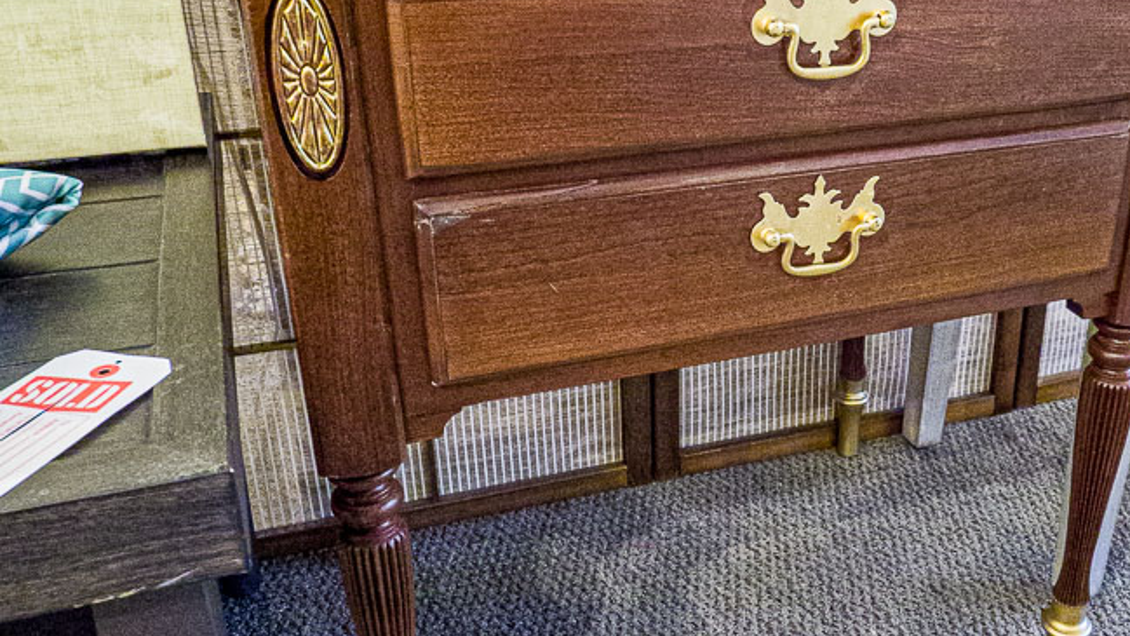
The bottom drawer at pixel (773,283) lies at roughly 82.6 cm from the camera.
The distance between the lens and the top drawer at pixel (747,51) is 76.3 cm.
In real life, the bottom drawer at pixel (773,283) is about 39.5 cm long.
